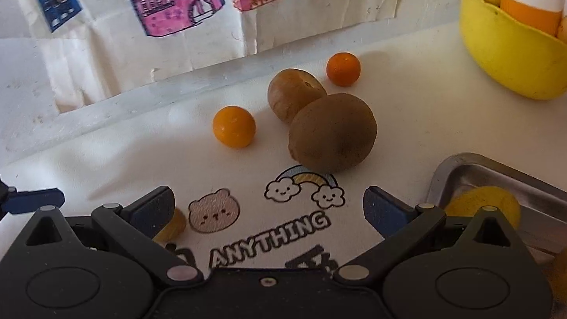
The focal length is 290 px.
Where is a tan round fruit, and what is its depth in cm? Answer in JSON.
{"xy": [293, 93], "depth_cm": 22.7}
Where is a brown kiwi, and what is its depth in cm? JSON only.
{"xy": [333, 133], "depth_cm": 18.8}
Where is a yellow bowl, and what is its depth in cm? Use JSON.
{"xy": [507, 59], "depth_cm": 21.5}
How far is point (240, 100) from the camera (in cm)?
28.1
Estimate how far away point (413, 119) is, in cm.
24.4
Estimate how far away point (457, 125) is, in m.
0.231
